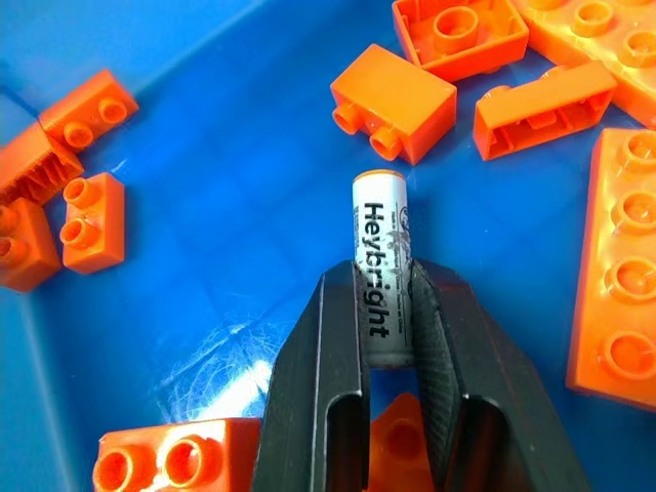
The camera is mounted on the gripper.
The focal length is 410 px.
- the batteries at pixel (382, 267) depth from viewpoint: 0.096 meters
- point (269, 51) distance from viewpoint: 0.159 meters
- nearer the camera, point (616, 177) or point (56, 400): point (616, 177)
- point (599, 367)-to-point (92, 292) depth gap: 0.052 meters
